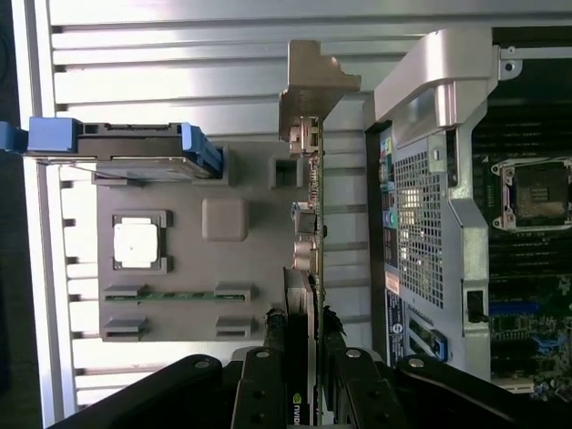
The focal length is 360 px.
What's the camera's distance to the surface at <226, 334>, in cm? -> Approx. 35.6 centimetres.
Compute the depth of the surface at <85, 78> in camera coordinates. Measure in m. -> Approx. 0.373 metres.
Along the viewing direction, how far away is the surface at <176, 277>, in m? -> Approx. 0.370 metres.
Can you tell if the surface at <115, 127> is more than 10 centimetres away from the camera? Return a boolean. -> True
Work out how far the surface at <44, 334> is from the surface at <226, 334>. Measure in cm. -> Approx. 19.7 centimetres.
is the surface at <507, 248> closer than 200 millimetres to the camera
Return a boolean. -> False
